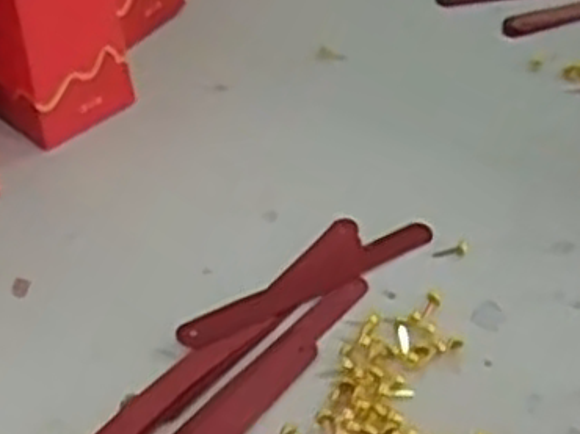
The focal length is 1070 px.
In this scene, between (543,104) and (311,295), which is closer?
(311,295)

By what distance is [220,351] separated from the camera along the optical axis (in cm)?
43.5

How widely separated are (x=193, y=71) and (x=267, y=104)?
47 mm

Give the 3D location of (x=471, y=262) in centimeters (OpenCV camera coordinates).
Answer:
(8.2, 2.1, 47.7)

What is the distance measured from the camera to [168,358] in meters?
0.441

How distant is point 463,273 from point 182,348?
12.9cm

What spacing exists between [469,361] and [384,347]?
1.39 inches

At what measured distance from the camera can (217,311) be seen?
0.450 meters

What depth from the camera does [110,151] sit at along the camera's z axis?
570mm

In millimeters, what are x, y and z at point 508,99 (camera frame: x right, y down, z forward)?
(117, -63, 573)

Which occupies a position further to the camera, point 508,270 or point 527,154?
point 527,154

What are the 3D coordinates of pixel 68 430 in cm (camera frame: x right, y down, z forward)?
(-8.7, 8.3, 41.4)

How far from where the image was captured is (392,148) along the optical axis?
569 mm

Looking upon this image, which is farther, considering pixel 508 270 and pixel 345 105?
pixel 345 105

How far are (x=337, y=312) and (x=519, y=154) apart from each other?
15.1 centimetres

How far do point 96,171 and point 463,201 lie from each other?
0.188m

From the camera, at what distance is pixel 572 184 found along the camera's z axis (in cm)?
52.7

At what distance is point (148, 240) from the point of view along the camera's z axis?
51.2 centimetres

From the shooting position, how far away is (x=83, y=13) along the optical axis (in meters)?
0.536

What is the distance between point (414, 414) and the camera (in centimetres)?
41.2

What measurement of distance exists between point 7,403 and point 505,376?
201 mm
